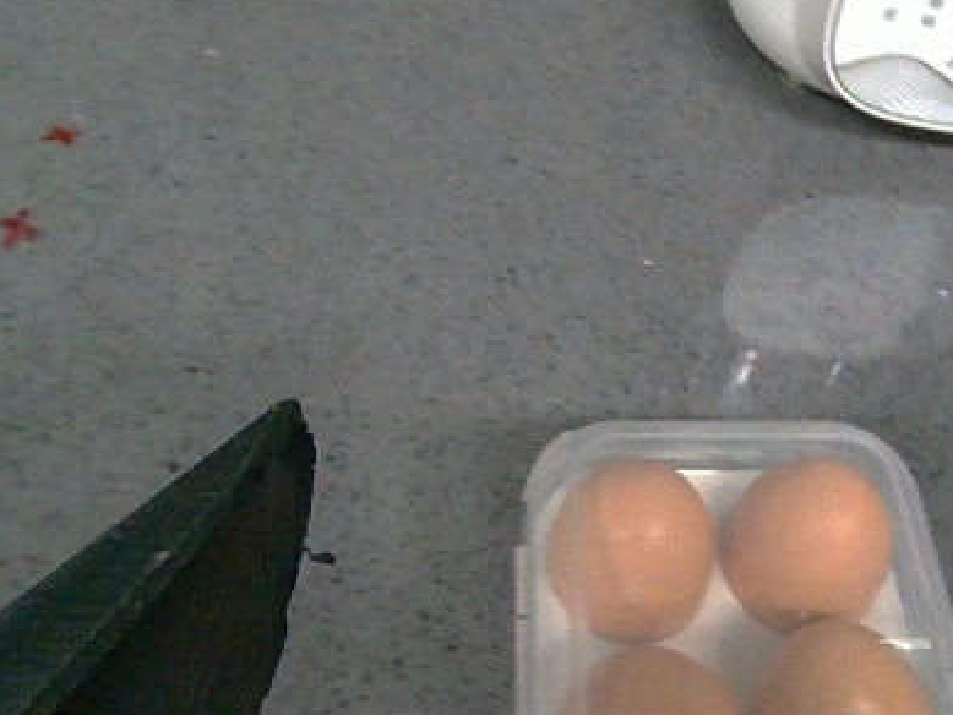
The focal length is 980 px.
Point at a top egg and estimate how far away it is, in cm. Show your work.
Location: (807, 535)
Edge pixels: (723, 557), (892, 526)
Apparent span = √((892 − 723)² + (557 − 526)²) = 172 px
Actual span ≈ 4.2 cm
Depth = focal length × actual span ÷ apparent span = 980 × 4.2 ÷ 172 = 23.9 cm
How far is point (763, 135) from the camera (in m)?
0.43
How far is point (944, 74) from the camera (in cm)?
40.2
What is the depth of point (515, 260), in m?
0.36
